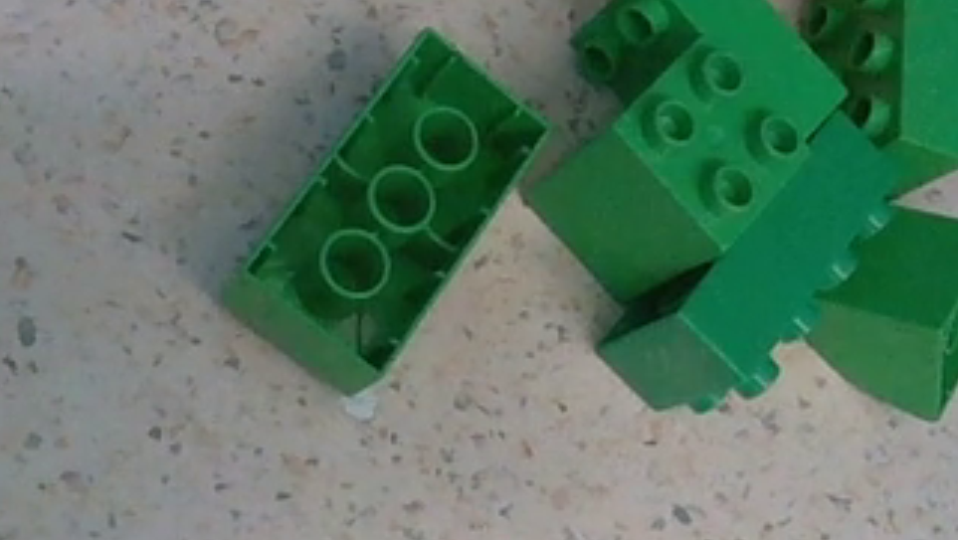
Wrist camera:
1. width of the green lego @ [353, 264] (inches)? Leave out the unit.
1.2
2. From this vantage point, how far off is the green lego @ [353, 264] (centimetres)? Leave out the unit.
21.6
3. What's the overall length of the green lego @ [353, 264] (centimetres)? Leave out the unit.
6.6
